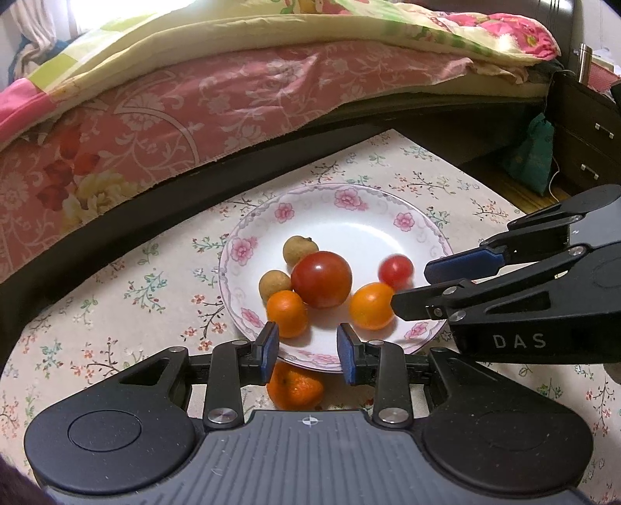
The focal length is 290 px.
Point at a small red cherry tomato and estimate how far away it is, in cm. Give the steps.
Location: (396, 271)
Endpoints: (377, 273), (413, 273)
Size in the image = 413 - 377 = 36 px
True size ~ 2.8 cm
Distance from the camera = focal length * true size / size in the image = 290 * 2.8 / 36 = 22.6 cm
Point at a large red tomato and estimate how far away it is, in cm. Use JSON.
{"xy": [321, 279], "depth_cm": 19.5}
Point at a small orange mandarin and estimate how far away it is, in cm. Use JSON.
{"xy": [287, 313], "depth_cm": 18.3}
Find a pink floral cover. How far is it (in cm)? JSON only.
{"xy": [194, 105], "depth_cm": 24.5}
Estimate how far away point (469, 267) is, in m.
0.157
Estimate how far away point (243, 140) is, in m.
0.286
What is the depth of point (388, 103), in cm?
38.1
